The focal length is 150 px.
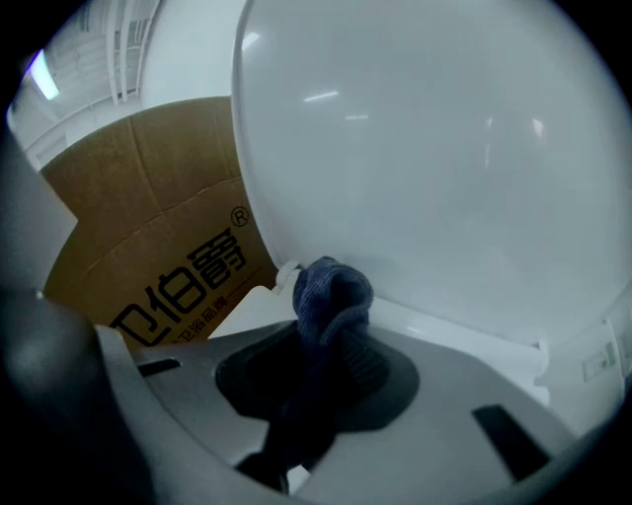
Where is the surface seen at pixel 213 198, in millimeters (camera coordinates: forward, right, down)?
(190, -156, -80)

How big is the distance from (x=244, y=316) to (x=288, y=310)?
0.05 metres

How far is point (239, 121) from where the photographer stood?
9.7 centimetres

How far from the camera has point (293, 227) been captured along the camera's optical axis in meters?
0.15

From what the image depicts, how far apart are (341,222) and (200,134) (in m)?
0.22

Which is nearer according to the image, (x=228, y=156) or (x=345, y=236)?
(x=345, y=236)

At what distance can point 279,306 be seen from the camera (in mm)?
152

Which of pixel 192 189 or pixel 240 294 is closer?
pixel 192 189

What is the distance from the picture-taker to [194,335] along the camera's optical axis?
199 mm

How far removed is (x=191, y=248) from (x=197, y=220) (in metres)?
0.04

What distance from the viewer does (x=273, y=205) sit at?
0.457 feet

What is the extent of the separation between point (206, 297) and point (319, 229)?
0.749 feet

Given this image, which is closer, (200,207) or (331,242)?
(331,242)

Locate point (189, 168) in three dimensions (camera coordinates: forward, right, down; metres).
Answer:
(0.144, -0.169, -0.110)

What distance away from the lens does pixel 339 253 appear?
138 millimetres

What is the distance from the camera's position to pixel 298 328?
0.09m

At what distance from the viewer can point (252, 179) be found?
12.8 centimetres

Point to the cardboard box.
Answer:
[148,217]
